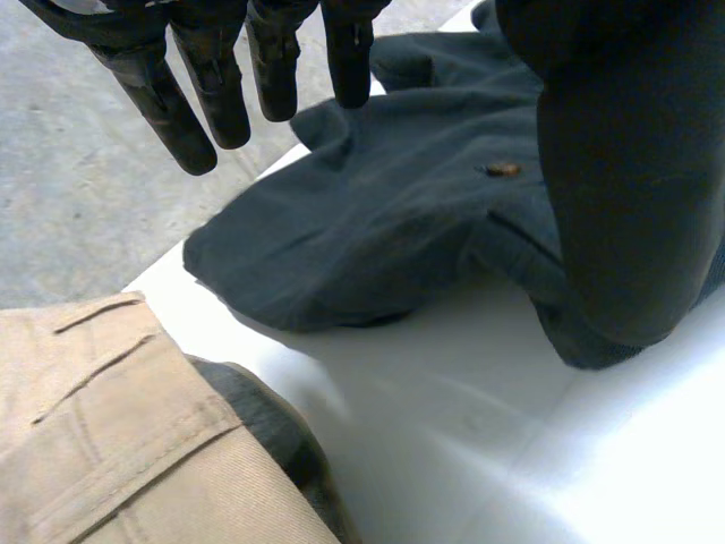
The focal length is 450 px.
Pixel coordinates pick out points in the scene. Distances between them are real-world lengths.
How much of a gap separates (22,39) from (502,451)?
596 mm

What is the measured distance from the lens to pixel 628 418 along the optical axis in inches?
6.22

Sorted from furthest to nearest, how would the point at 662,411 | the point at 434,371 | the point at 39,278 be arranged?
the point at 39,278 → the point at 434,371 → the point at 662,411

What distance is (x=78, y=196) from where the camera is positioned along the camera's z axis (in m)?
0.517

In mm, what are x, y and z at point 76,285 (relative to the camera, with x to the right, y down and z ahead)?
(-347, 11, 533)

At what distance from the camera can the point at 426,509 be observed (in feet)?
0.530

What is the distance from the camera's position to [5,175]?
18.73 inches

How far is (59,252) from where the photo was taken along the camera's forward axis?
517 mm

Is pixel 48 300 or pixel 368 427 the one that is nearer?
pixel 368 427

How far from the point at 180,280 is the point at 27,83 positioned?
0.891 feet

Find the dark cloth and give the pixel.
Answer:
(385, 227)

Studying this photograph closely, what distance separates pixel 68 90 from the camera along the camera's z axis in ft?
1.617

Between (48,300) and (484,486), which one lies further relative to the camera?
(48,300)

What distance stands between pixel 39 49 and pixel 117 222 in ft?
0.644

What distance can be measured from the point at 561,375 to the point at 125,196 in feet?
1.773

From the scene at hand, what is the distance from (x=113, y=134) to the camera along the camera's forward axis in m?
0.525

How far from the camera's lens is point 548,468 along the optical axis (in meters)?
0.155

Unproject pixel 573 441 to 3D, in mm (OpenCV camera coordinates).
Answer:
(76, 60, 159)
